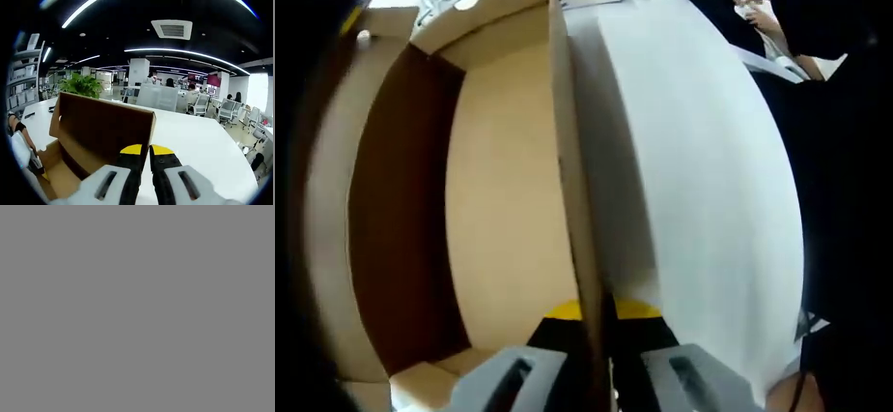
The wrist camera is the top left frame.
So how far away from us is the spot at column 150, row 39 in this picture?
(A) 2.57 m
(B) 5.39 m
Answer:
(A)
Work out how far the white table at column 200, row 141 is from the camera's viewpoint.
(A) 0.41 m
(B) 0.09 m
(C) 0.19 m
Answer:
(A)
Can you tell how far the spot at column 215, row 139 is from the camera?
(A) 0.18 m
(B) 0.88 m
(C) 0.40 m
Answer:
(C)
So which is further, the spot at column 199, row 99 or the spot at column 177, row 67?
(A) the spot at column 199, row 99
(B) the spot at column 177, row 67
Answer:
(B)
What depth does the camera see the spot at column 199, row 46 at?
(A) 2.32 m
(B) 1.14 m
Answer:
(A)
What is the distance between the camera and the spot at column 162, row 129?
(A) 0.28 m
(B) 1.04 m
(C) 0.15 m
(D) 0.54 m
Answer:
(D)
